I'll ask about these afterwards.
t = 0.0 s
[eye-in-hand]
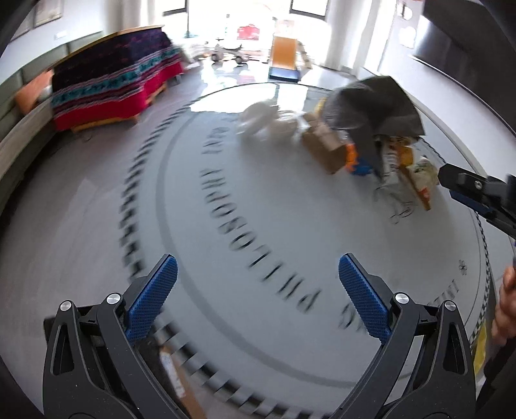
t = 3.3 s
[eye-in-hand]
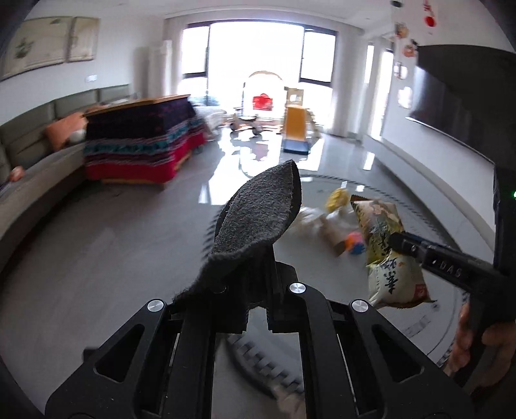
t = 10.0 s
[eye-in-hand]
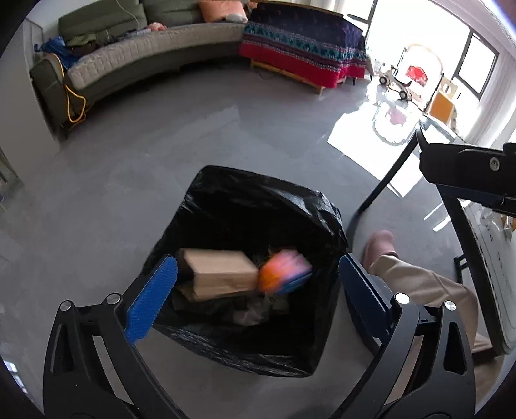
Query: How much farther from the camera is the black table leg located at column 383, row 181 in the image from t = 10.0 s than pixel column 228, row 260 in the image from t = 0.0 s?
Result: 37.2 cm.
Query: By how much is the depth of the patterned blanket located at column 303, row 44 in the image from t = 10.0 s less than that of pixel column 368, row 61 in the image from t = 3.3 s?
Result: 144.4 cm.
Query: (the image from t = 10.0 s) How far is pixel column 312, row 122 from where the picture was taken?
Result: ~100.9 cm.
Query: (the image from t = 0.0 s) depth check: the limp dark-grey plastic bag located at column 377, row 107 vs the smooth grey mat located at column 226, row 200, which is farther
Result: The limp dark-grey plastic bag.
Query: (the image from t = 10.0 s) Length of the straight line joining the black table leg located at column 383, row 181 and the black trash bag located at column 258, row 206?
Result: ~43.9 cm.
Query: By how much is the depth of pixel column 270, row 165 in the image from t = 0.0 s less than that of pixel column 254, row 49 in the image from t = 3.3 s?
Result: 249.8 cm.
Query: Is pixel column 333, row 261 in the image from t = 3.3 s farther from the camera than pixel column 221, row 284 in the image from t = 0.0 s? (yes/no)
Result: Yes.
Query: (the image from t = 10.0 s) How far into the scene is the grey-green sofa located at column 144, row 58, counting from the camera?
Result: ~80.9 cm.
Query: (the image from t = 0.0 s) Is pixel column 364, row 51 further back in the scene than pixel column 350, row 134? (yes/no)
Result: Yes.
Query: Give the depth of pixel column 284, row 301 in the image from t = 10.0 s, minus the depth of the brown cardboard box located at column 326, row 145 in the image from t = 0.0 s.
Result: 17.4 cm.
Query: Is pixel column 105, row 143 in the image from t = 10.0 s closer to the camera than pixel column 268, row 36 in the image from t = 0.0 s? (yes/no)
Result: Yes.
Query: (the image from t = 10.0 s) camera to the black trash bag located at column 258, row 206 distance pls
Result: ~40.1 cm.
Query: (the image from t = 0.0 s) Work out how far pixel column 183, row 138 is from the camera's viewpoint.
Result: ~29.0 cm.
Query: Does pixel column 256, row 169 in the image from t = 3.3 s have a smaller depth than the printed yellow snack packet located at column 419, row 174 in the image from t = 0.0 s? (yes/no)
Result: No.
